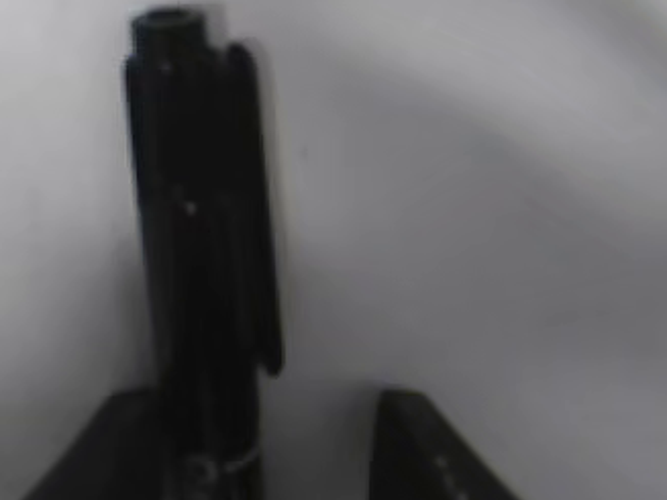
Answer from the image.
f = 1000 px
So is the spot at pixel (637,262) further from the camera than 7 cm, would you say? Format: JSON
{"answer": true}
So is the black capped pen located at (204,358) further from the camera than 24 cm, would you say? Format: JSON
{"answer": false}
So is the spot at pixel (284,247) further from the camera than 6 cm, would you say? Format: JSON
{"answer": true}
